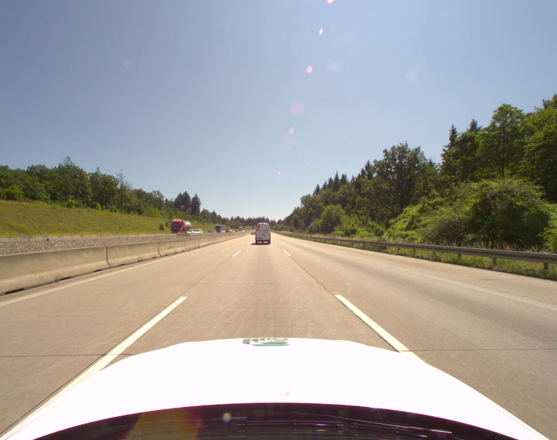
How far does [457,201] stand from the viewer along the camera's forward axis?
20021 millimetres

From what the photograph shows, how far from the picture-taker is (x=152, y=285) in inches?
319

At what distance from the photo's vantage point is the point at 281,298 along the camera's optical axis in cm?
642

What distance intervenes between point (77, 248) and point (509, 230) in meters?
21.4

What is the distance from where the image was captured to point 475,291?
730 centimetres

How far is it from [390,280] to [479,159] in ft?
123

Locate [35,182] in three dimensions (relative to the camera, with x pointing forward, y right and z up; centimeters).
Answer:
(7454, -6690, 1014)

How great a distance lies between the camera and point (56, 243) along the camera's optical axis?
497 inches

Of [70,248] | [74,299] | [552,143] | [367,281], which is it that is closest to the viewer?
[74,299]

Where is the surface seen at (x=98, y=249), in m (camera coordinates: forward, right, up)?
(11.67, -7.71, -1.25)

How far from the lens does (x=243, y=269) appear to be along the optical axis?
1154 cm

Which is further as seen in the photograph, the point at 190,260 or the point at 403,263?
the point at 190,260

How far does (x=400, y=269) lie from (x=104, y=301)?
10.1m

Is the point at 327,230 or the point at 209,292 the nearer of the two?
the point at 209,292

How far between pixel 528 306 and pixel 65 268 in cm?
1289

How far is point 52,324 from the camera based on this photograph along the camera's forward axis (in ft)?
15.2

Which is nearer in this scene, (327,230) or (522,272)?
(522,272)

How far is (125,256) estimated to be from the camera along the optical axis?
1394 centimetres

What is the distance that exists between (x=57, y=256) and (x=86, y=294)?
11.0 ft

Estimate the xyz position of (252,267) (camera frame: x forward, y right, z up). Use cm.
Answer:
(1238, -120, -206)

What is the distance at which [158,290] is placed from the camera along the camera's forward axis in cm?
744

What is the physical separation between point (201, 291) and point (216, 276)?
245 centimetres

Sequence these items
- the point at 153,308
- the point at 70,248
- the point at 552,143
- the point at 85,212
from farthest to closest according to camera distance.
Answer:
the point at 85,212 → the point at 552,143 → the point at 70,248 → the point at 153,308
